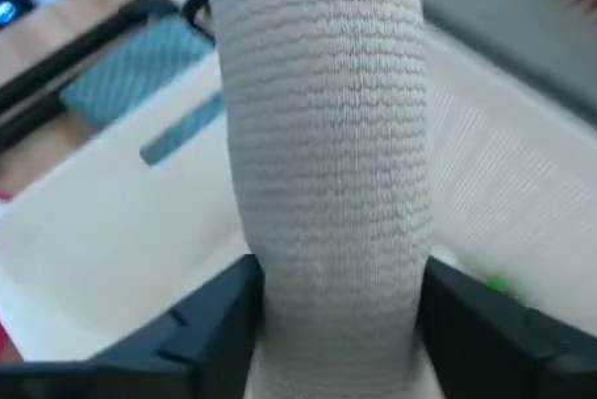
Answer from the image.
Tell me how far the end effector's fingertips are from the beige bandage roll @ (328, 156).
roughly 3.8 centimeters

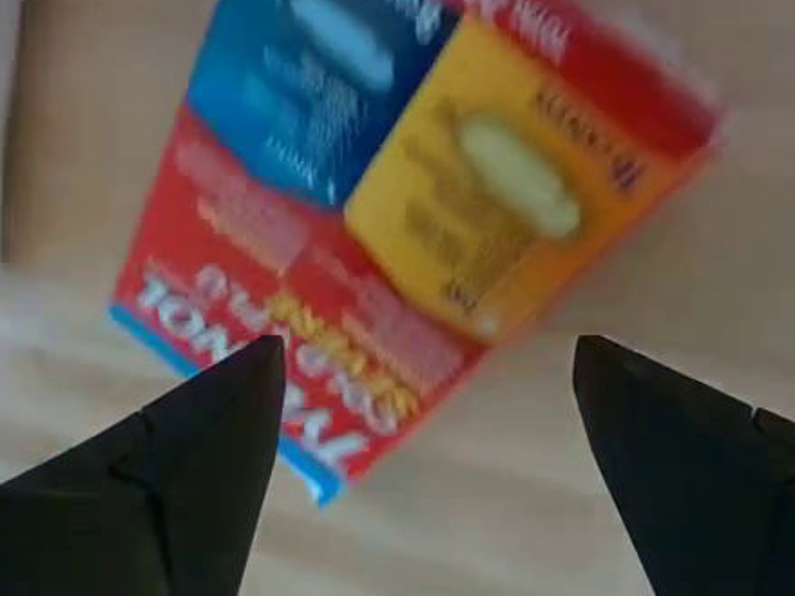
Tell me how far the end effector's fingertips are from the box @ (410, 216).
roughly 3.0 centimeters

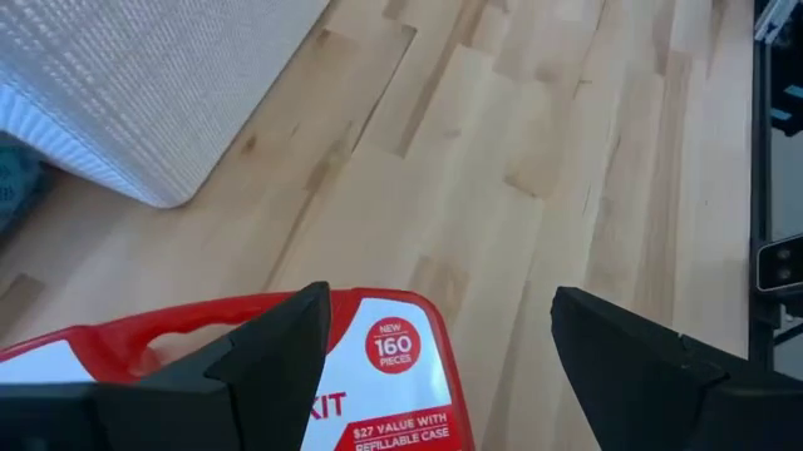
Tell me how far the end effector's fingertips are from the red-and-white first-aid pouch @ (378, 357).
roughly 13.1 centimeters

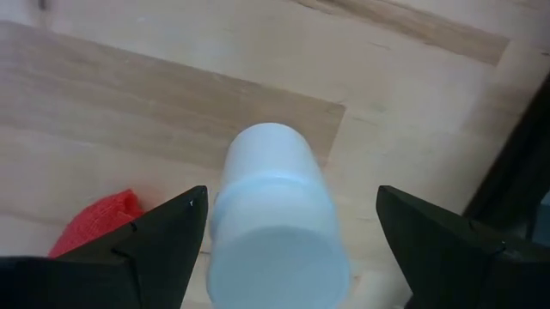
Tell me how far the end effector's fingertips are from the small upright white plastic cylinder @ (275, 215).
roughly 4.5 centimeters

